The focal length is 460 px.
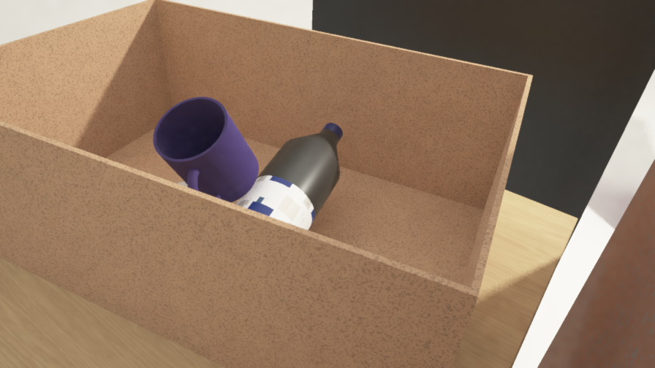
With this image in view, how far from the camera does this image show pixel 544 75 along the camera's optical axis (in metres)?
0.908

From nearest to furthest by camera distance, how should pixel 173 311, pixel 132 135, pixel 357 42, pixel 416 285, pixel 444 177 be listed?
pixel 416 285, pixel 173 311, pixel 357 42, pixel 444 177, pixel 132 135

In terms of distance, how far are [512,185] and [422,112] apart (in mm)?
495

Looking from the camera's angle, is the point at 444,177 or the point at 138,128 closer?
the point at 444,177

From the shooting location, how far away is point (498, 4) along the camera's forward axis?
0.899 meters

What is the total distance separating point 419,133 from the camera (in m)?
0.686

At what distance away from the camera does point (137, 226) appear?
40.3 cm

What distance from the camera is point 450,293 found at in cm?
29.0

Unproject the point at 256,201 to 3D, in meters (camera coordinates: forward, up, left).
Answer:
(0.511, -0.020, 0.078)

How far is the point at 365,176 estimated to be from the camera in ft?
2.498

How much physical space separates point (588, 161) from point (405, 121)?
48.3cm

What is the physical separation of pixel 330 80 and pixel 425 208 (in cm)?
24.2

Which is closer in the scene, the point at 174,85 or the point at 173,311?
the point at 173,311

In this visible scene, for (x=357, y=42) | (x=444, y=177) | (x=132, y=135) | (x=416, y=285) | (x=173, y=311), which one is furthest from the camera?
(x=132, y=135)

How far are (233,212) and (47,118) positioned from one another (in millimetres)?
458

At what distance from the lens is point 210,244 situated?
0.371 meters

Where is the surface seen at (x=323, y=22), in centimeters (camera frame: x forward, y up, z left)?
(115.9, 40.6, 1.0)

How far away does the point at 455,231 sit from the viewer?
2.173 ft

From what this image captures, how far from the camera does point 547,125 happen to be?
948 millimetres

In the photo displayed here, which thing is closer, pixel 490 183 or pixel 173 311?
pixel 173 311

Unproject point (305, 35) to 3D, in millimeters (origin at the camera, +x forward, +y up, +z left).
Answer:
(680, 219, 33)

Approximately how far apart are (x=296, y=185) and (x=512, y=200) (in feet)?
1.269

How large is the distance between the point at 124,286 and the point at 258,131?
0.405 meters
